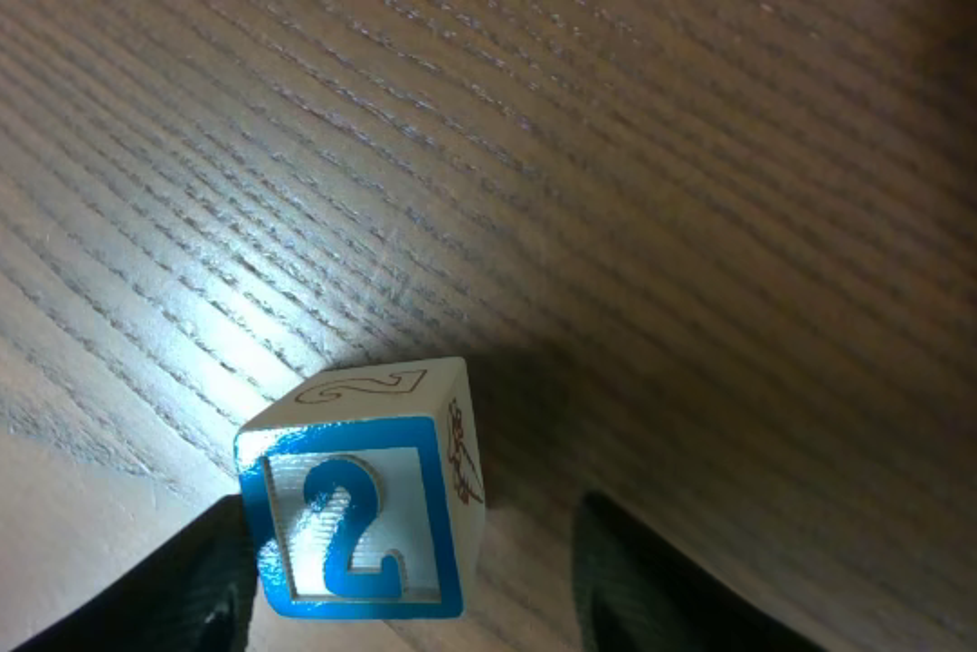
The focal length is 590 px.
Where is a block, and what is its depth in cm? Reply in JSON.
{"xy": [359, 455], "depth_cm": 7.7}
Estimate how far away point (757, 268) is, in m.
0.089
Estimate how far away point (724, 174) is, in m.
0.087
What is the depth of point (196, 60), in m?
0.103
